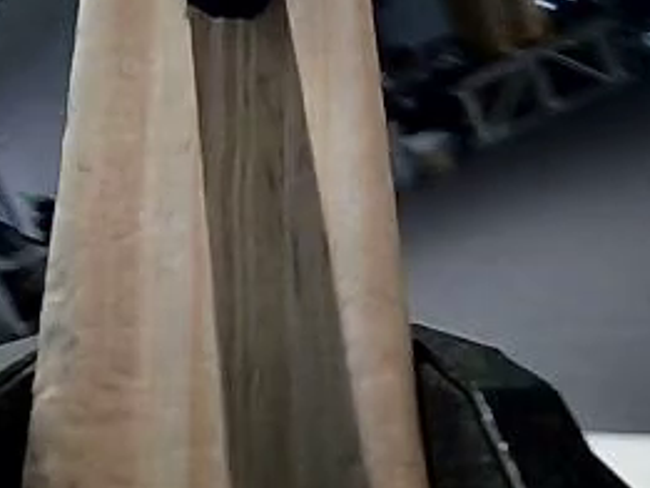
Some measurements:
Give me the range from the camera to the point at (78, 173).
8.7 cm
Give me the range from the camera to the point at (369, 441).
7.5 cm
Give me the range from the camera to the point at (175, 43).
9.6 cm
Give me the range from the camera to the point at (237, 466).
7.1 cm
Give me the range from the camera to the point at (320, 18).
10.0 cm
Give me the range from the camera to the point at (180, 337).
7.7 cm
